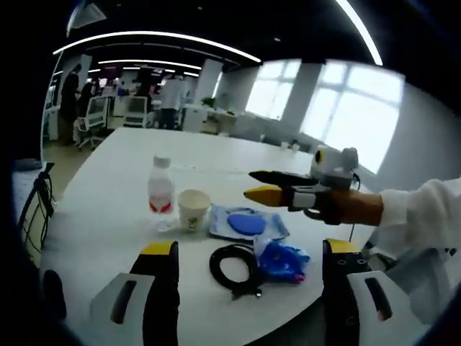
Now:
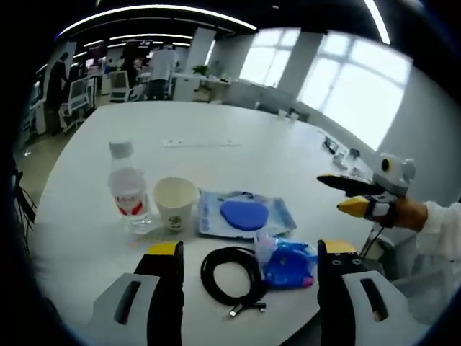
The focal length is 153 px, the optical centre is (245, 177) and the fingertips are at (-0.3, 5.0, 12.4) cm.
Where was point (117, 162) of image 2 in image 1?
[156, 170]
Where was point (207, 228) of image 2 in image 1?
[216, 231]
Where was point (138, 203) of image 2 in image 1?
[167, 203]
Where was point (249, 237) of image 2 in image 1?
[249, 239]
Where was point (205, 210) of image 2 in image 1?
[215, 218]
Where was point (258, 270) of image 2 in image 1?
[256, 265]
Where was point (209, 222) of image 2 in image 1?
[218, 226]
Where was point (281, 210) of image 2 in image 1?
[277, 222]
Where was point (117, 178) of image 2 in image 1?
[155, 181]
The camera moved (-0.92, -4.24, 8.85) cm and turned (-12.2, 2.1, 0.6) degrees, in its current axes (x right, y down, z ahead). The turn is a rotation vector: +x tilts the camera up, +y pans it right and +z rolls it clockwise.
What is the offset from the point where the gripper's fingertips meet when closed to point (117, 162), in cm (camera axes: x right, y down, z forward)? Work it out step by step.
Same point in image 1: (156, 170)
Lens distortion: too large to triangulate
Depth ≈ 13.2 cm
Right of the camera ≈ -15.1 cm
Down from the camera ≈ -1.8 cm
Offset = (right, down, depth) − fingertips = (-15.1, -1.8, 13.2) − (-0.3, 5.0, 12.4) = (-14.8, -6.8, 0.8) cm
Between the fingers? no
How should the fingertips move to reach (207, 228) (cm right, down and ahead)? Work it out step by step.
Same point in image 1: (216, 231)
Lens distortion: small
Without the rotation = (216, 231) rotated by (12.2, -2.1, -0.6) degrees = (212, 197)
Shift in y = 197 − 228 = -31 px
Pixels from centre = 197 − 177 = 20 px
Depth = (focal length × move down − pixels from centre × move ahead) / shift = (153 × (-4.24) − 20 × 8.85) / (-31) = (-648.72 − 177) / (-31) = -825.72 / (-31) = 26.6 cm
Right of the camera ≈ -7.0 cm
Down from the camera ≈ 9.5 cm
Offset = (right, down, depth) − fingertips = (-7.0, 9.5, 26.6) − (-0.3, 5.0, 12.4) = (-6.7, 4.5, 14.2) cm
Between the fingers? no
